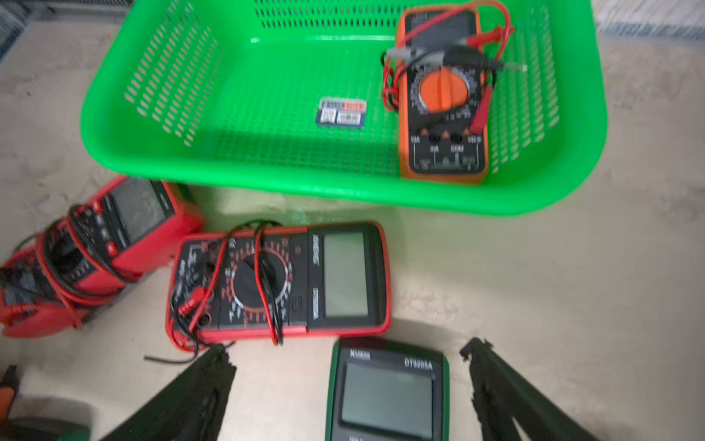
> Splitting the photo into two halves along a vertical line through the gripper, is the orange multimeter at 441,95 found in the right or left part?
right
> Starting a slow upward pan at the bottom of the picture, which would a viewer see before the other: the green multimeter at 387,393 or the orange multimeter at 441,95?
the green multimeter
